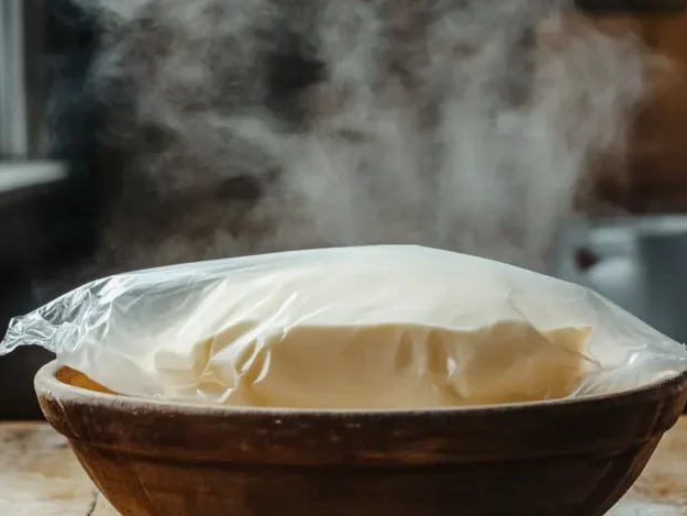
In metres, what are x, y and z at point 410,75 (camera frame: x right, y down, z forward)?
(0.13, -0.35, 2.65)

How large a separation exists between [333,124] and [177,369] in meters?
1.98

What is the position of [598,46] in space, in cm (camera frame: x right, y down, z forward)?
(46, -38, 253)

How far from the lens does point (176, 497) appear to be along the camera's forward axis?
0.64m

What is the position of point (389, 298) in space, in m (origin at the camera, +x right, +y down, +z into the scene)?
(0.02, 0.02, 0.67)

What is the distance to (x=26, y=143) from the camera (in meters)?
2.55

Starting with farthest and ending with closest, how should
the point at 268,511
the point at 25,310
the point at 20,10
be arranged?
the point at 20,10 > the point at 25,310 > the point at 268,511

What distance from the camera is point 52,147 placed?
268 centimetres

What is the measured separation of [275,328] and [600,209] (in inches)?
77.5

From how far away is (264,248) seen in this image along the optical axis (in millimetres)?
2494

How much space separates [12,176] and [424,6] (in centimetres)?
86

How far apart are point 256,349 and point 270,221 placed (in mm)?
1954

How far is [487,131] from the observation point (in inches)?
104

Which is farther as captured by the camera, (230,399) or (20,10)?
(20,10)

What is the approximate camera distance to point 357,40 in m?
2.73

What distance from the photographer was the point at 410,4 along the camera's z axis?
2657mm

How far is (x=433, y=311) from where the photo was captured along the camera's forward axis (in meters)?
0.65

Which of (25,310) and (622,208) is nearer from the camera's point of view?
(25,310)

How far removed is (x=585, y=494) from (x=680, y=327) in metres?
1.63

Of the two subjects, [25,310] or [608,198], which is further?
[608,198]

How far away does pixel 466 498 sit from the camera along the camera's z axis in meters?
0.62

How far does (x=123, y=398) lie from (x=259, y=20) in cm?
209

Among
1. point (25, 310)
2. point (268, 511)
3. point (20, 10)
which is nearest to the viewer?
point (268, 511)
